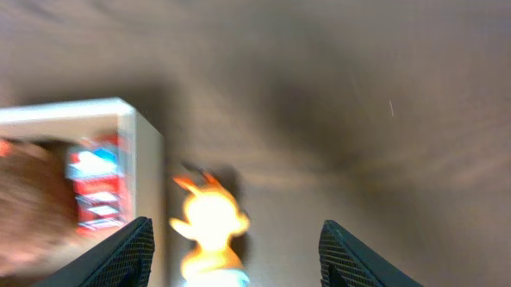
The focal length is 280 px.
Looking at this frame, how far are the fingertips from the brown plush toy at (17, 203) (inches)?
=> 8.5
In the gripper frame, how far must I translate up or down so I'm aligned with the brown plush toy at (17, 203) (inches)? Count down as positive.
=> 2.7
